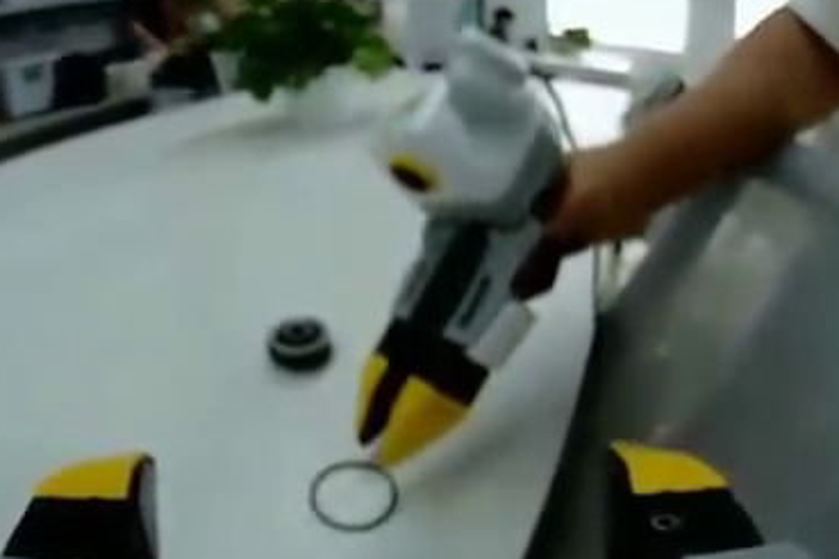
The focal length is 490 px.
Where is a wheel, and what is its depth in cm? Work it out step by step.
Position in the image: (301, 344)
Endpoints: (267, 344), (330, 344)
Size in pixels = 330 - 267 = 63 px
Actual size ≈ 4.2 cm
Depth = focal length * actual size / size in pixels = 490 * 4.2 / 63 = 32.7 cm
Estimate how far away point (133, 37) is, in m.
2.599
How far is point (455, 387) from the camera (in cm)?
20.6
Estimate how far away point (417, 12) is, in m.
5.059
